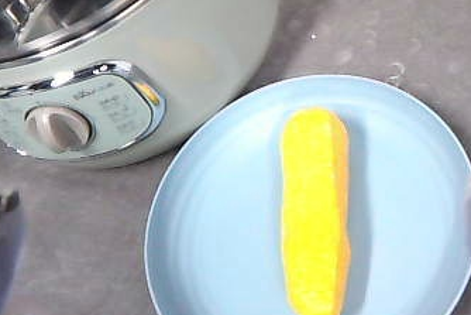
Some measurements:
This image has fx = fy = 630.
1. If the robot picked up the knob, which horizontal direction would it need to carry it to reach the corn?
right
2. Direction check: does moving the knob to the plate near (x=212, y=242) mean going left or right in the image?
right
3. In this photo, would you say the plate near (x=212, y=242) is down or up from the knob?
down
4. Which way does the corn have to go in the picture to reach the plate near (x=212, y=242)? Up or down?
down
5. Compared with 9 cm, is the knob wider? Yes or no?
no
